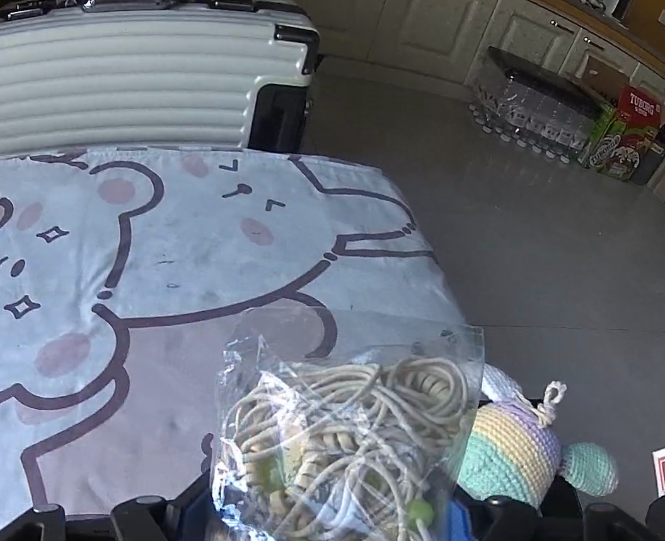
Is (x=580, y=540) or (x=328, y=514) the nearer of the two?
(x=580, y=540)

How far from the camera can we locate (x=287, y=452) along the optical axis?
126 millimetres

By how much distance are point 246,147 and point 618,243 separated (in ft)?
3.461

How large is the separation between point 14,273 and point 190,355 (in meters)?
0.206

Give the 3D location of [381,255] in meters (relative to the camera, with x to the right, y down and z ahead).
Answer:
(0.053, -0.016, 0.516)

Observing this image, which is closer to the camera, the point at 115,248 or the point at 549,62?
the point at 115,248

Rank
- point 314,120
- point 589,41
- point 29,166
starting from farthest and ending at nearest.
point 589,41, point 314,120, point 29,166

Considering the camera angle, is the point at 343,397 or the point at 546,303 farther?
the point at 546,303

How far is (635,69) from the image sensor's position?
4.789 feet

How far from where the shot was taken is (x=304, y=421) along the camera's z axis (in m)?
0.131

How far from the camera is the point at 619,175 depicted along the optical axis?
60.26 inches

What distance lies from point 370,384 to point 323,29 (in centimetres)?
137.5

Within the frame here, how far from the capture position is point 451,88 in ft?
4.855

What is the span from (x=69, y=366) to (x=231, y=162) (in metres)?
0.328

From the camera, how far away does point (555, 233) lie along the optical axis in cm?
105.0

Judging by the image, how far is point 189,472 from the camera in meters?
0.297

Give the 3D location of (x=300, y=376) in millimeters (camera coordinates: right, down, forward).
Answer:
(-10, 32, 141)

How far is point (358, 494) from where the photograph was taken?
118 millimetres

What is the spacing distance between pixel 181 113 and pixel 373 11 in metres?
0.969

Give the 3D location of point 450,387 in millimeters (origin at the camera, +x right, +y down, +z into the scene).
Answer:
(37, 35, 140)

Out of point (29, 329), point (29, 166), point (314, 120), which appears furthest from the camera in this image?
point (314, 120)

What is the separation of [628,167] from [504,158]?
65.6 centimetres

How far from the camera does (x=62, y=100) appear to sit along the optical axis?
48.4 cm
